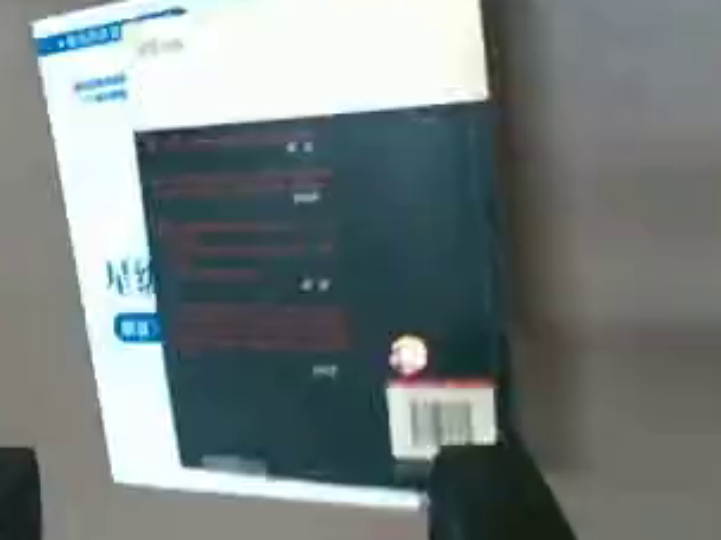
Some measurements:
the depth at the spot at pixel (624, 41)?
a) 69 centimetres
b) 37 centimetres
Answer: b
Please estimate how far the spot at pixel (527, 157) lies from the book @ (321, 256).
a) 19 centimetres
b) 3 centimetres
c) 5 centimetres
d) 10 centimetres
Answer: d
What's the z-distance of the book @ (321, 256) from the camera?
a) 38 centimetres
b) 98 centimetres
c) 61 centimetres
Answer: a
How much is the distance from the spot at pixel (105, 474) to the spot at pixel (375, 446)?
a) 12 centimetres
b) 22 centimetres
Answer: b
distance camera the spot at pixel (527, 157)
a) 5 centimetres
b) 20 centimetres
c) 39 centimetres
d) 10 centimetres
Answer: c
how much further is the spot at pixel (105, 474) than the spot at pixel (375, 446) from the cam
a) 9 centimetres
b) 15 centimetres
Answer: b
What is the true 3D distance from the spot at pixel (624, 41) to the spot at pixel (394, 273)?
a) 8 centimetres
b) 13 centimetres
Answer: b
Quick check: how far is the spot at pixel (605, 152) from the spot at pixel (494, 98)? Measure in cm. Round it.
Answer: 5 centimetres.
